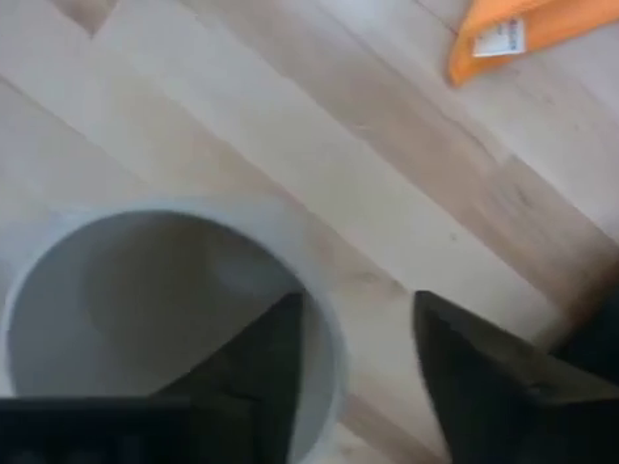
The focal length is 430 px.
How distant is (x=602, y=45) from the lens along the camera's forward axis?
0.196 m

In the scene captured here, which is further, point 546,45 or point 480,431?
point 546,45

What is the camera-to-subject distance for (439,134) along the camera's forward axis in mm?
209

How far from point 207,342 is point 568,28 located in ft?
0.688

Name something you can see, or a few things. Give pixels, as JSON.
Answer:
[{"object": "beige-grey cup", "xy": [133, 309]}]

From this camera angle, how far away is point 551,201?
0.703 ft

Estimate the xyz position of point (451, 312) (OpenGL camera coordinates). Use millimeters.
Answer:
(30, -17, -89)

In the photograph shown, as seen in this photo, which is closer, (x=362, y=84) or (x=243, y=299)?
(x=362, y=84)

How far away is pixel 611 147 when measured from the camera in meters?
0.207

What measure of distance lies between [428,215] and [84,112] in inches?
7.16

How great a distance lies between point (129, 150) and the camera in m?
0.218

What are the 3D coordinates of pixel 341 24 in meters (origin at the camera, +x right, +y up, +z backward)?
(0.015, 0.098, -0.200)

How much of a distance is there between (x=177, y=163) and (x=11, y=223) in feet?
0.325

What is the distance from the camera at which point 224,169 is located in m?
0.218

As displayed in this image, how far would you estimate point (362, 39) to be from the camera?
0.201m

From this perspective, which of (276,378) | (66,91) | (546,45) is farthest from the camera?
(66,91)

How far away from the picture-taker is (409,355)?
238 millimetres

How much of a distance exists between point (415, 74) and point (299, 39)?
0.058 meters
